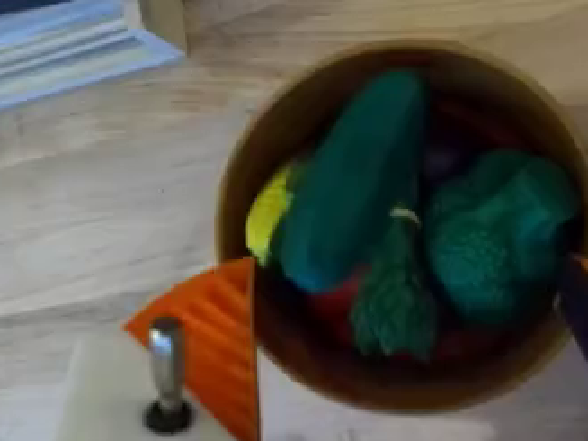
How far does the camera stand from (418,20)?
33.8cm

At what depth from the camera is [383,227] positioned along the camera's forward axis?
0.258m

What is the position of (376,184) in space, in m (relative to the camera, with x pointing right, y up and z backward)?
(0.030, 0.013, -0.247)

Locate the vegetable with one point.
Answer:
(353, 180)

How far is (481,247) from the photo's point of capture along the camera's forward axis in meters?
0.239

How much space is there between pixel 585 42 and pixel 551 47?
0.014 metres

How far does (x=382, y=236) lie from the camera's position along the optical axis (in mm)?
257

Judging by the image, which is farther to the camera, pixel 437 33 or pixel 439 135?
pixel 437 33

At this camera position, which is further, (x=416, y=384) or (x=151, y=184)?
(x=151, y=184)

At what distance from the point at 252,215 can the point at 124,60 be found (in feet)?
0.528

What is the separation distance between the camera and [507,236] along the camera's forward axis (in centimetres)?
23.9

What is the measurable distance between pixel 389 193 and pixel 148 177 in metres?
0.175

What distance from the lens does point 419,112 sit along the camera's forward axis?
254mm

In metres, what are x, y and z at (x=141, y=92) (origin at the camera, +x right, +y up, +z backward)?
(-0.090, 0.074, -0.382)

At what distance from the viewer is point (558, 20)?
320 mm

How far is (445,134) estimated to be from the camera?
28.7 cm

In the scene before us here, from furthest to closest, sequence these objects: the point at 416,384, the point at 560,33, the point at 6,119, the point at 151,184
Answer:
1. the point at 6,119
2. the point at 151,184
3. the point at 560,33
4. the point at 416,384

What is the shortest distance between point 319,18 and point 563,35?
0.119 metres
